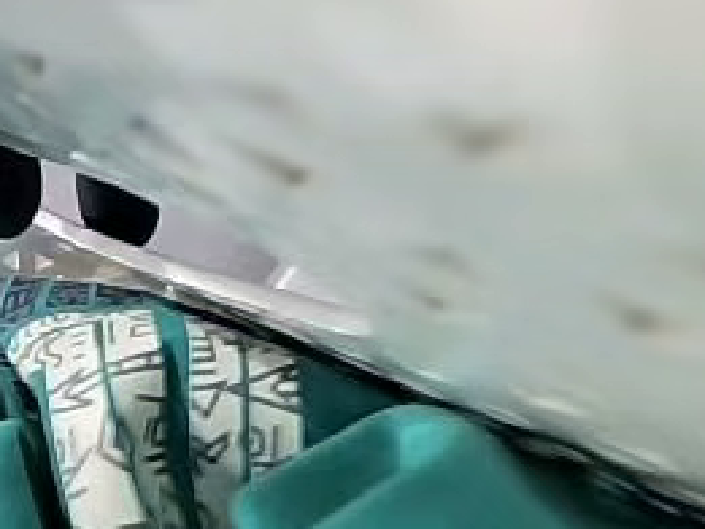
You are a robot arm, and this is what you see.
Distance, the spot at column 90, row 122 to the spot at column 252, row 174, in millimeters? A rough figure will do. -> 16mm.
The spot at column 303, row 192 is it farther from camera than the spot at column 546, row 500? (yes/no) -> No.
What's the camera's distance to the spot at column 490, row 39, in millimeters? A rough figure will do. -> 43mm.
Which has the larger depth value, the spot at column 498, row 468 or the spot at column 90, row 122? -> The spot at column 498, row 468.
Please verify whether the lens is less than 30mm from the spot at column 252, row 174. (yes/no) -> No.
Estimate the camera's range to the spot at column 393, row 263. Report lengths in millimeters. A rough figure will do. -> 73mm.
Report the point-to-point distance between the spot at column 546, row 500 and the spot at column 490, row 39. Report lengths in millimeters. A rough figure will do. -> 71mm.
